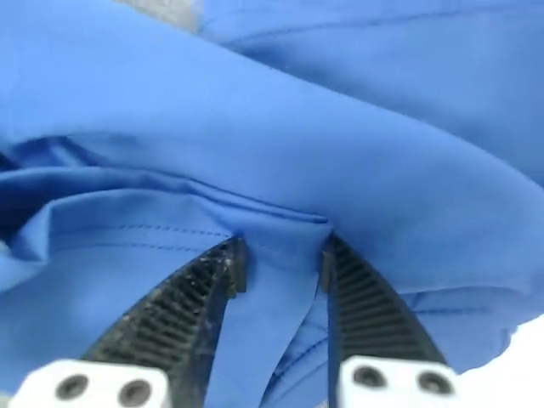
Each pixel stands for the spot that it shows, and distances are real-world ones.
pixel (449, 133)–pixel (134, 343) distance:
10.3 centimetres
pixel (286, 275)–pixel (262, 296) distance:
1.2 centimetres
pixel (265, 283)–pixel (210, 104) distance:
6.6 centimetres
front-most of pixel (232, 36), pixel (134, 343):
Pixel (134, 343)
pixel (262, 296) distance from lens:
13.8 centimetres
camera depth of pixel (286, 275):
13.6 centimetres
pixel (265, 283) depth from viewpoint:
13.7 centimetres
